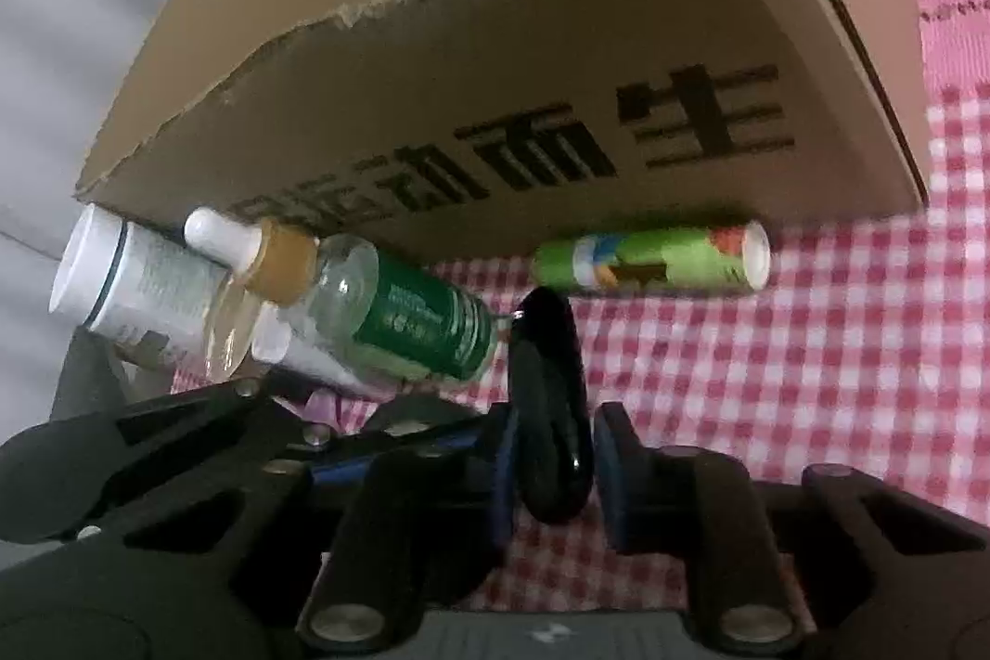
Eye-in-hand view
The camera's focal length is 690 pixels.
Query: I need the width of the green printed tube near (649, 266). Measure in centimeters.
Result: roughly 1.4 centimeters
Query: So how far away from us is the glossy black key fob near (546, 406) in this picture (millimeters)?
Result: roughly 131 millimeters
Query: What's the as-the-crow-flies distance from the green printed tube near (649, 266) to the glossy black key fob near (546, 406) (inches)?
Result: roughly 1.8 inches
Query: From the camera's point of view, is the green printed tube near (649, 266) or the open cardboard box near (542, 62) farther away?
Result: the green printed tube
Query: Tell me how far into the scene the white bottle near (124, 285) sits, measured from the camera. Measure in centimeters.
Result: roughly 23.1 centimeters
